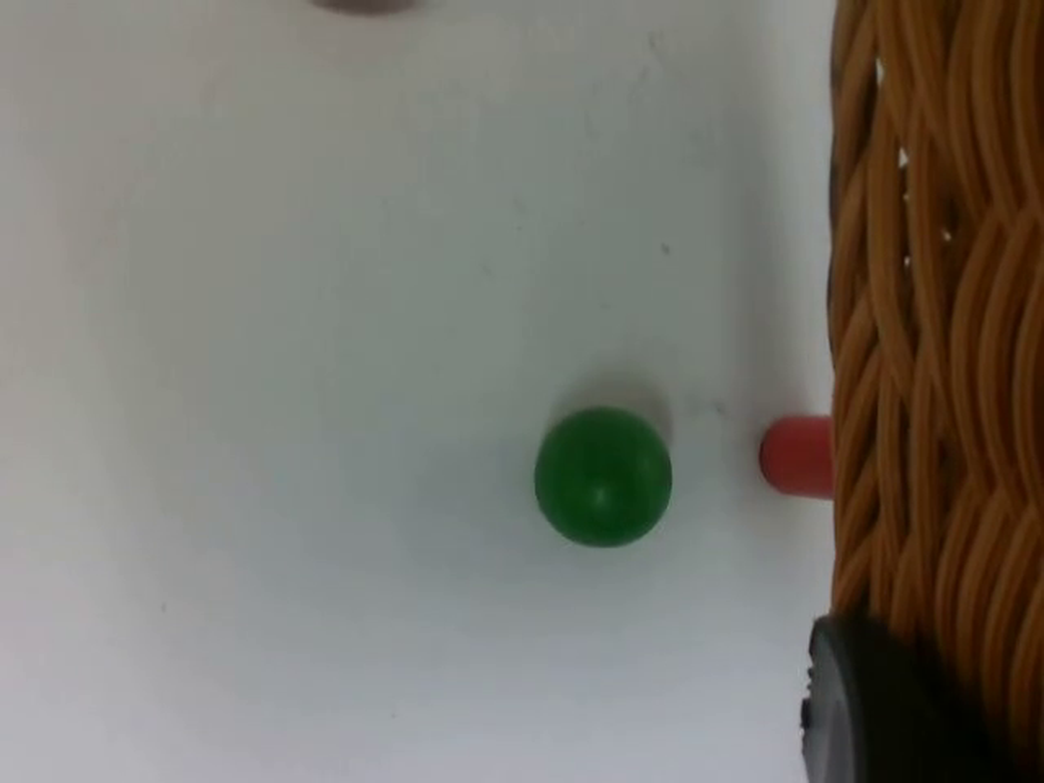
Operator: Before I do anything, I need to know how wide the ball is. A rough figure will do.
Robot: About 4 cm.
